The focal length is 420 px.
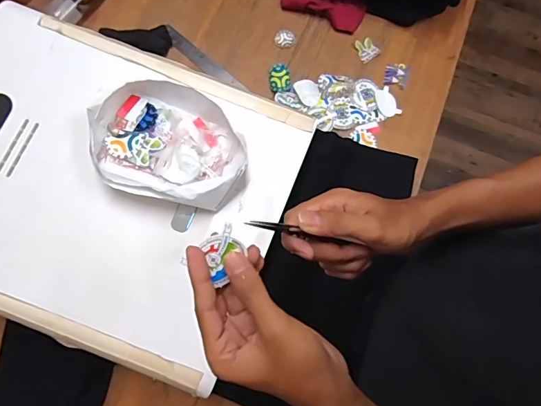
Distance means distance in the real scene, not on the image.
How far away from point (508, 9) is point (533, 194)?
1728 millimetres

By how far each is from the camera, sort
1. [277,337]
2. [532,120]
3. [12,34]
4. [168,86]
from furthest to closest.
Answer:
[532,120] > [12,34] > [168,86] > [277,337]

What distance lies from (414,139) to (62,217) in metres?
0.59

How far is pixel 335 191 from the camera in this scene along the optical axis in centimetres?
37.5

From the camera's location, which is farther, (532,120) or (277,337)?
(532,120)

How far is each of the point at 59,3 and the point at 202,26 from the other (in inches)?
10.22

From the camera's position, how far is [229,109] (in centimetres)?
59.7

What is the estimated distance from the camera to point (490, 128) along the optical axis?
1.60 metres

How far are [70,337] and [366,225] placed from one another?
16.26 inches

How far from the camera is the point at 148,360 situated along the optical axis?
53.0cm

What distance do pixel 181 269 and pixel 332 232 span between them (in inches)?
10.96

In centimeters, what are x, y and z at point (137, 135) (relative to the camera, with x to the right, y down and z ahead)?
(-17.7, -9.1, 56.9)

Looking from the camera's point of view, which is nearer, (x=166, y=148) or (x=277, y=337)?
(x=277, y=337)

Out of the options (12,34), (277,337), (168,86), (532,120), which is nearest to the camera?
(277,337)

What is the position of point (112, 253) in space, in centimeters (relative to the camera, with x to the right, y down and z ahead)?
(-20.8, 6.6, 56.2)

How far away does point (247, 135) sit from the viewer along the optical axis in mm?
589

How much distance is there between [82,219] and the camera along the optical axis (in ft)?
1.85

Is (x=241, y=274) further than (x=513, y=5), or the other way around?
(x=513, y=5)

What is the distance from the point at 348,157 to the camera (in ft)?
2.33

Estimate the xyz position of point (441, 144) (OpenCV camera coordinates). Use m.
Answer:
(0.651, -0.223, 1.575)

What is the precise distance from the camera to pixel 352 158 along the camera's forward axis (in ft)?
2.34

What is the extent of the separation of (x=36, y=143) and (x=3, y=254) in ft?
0.50

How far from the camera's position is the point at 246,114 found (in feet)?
1.96
